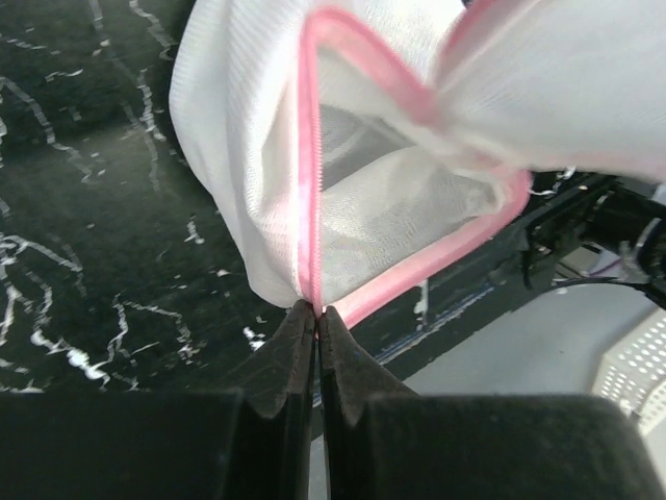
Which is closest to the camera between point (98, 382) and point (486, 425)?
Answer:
point (486, 425)
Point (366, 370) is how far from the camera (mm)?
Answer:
87
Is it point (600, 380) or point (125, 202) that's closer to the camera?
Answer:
point (125, 202)
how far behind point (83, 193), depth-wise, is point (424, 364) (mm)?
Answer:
242
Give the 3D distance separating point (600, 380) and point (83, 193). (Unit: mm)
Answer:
806
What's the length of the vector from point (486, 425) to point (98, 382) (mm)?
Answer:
299
